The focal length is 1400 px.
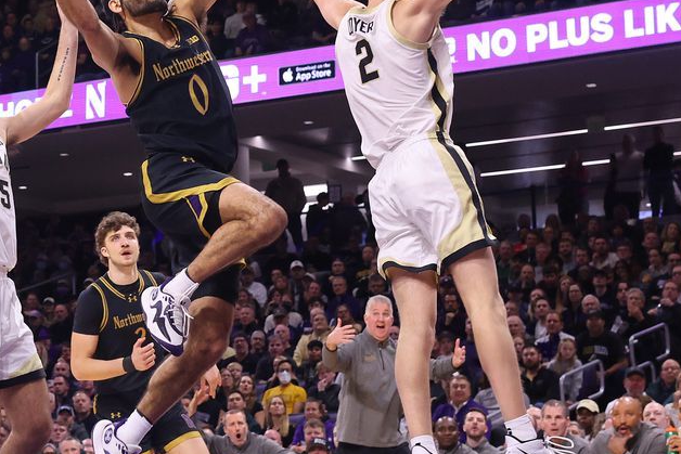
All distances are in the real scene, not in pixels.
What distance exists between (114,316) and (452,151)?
3388mm

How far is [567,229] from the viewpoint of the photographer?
63.2 feet

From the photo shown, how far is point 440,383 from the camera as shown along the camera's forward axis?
46.5ft

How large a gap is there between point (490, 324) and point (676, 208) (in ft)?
49.6

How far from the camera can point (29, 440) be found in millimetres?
7129

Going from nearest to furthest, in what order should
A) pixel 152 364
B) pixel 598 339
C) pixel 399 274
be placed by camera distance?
pixel 399 274
pixel 152 364
pixel 598 339

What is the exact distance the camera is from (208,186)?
21.6ft

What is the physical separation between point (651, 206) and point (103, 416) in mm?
13024

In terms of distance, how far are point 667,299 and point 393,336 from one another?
3.33 meters

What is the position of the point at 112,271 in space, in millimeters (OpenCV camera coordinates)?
(-1442, 281, 8828)

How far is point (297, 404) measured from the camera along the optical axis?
15.0 meters

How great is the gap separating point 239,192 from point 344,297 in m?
11.9

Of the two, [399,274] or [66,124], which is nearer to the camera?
[399,274]

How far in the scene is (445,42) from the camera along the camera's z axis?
618 centimetres

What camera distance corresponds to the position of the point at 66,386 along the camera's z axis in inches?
717

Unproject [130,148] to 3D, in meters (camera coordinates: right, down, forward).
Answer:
(-3.67, -1.36, 24.40)

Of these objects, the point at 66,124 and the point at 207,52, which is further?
the point at 66,124

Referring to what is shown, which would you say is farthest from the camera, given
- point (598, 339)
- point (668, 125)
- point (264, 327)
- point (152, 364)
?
point (668, 125)

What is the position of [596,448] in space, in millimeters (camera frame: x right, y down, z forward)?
(1974, 1703, 10892)

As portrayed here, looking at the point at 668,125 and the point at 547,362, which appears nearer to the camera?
the point at 547,362

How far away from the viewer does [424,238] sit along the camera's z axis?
5990 millimetres

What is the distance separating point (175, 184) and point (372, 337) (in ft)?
12.6

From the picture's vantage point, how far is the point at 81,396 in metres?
16.0
